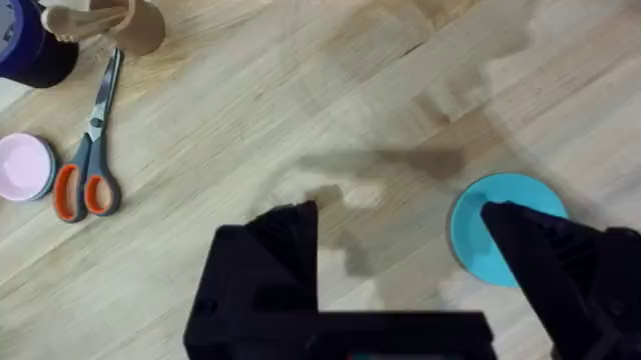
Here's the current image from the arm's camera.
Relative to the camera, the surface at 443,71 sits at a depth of 392mm.
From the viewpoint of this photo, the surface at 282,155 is 408mm away.
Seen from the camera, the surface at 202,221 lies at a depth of 415mm.
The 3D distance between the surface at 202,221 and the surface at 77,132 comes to 191mm.
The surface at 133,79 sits 433mm from the camera.
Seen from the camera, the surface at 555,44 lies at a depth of 380mm.
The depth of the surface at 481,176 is 383mm.
